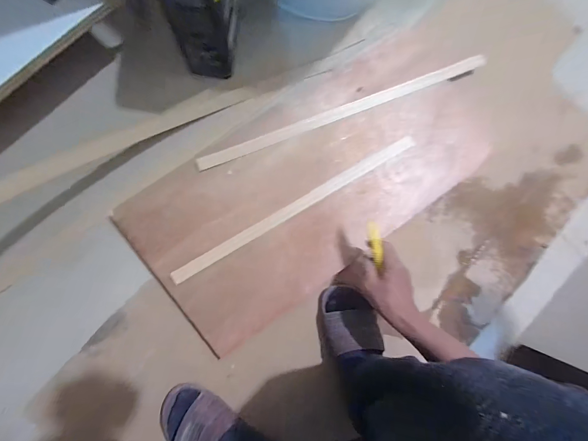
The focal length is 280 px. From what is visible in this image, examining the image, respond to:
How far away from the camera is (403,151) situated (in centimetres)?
56.1

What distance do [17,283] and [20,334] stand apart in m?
0.093

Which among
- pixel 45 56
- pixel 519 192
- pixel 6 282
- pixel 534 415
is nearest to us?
pixel 534 415

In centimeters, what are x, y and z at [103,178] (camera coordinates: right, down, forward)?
(-36.9, -8.0, 54.3)

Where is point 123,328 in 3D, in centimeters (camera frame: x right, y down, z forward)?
(-31.1, 19.7, 51.3)

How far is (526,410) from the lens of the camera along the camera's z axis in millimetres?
165

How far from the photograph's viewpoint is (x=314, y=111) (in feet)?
1.818

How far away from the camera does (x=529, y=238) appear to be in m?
0.621

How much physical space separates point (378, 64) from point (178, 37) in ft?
1.210

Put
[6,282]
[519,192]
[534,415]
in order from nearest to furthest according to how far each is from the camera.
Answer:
[534,415] < [6,282] < [519,192]

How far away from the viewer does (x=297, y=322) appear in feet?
1.822

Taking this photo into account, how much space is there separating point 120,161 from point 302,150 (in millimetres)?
352

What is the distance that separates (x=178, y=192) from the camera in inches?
20.53

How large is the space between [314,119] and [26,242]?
1.918 ft

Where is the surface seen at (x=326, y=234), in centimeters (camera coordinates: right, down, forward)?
(6.3, 2.8, 54.5)

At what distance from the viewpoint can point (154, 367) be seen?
1.714 feet

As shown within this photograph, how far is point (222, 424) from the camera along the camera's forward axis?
0.479 metres

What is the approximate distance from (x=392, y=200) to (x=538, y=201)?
0.350m

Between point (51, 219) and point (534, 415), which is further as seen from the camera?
point (51, 219)

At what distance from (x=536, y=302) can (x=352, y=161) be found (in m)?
0.556

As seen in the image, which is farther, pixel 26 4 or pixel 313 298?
pixel 26 4

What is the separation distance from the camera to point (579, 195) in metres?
0.622

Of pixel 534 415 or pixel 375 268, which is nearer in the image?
pixel 534 415
